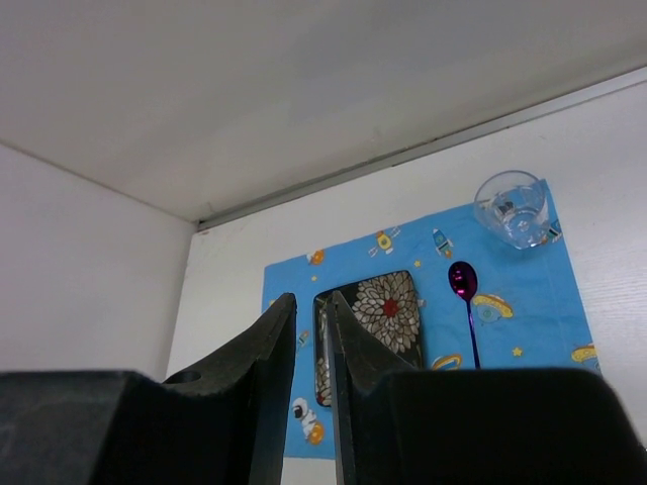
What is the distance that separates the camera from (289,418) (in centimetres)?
68.2

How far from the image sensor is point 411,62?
565 millimetres

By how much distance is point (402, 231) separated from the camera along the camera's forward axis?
669mm

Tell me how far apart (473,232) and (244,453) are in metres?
0.581

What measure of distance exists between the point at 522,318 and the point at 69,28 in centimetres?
72.6

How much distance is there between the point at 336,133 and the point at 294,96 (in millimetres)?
111

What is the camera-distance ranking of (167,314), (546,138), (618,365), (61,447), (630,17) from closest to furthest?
(61,447) → (618,365) → (630,17) → (546,138) → (167,314)

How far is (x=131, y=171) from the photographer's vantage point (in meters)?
0.874

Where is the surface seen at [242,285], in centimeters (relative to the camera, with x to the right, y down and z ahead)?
(-18.3, 8.8, 88.1)

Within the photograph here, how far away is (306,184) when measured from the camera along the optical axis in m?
0.863

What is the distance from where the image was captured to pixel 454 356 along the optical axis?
1.794 ft

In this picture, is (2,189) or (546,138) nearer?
(546,138)

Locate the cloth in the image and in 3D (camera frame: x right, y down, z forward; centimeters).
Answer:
(526, 314), at (25.7, 8.9, 50.9)

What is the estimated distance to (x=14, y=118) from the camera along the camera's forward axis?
728 millimetres

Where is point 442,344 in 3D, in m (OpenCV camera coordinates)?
(0.165, 0.139, 0.563)

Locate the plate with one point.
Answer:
(374,323)

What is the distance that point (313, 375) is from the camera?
0.681 m

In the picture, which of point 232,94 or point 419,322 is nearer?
point 419,322

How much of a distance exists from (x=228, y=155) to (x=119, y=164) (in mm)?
255
